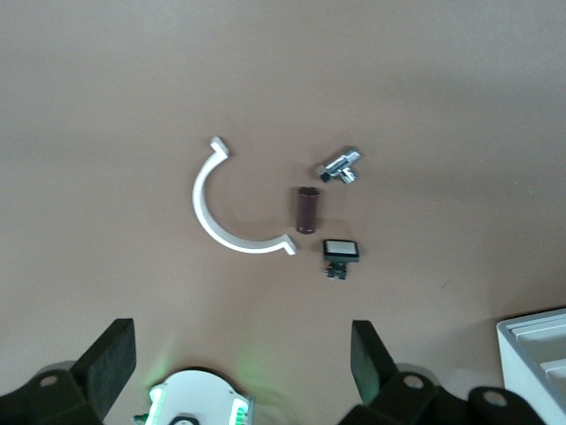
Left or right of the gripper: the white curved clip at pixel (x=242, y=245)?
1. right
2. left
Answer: 2
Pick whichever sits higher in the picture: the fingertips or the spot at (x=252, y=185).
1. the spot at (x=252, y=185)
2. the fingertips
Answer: 1
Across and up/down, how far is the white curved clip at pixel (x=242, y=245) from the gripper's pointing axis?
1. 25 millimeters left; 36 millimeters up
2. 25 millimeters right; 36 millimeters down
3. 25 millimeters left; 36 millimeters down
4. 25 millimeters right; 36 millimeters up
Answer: 3
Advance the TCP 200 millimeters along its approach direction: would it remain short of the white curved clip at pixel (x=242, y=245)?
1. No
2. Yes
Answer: 2
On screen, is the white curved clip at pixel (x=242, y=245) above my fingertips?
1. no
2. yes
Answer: 2
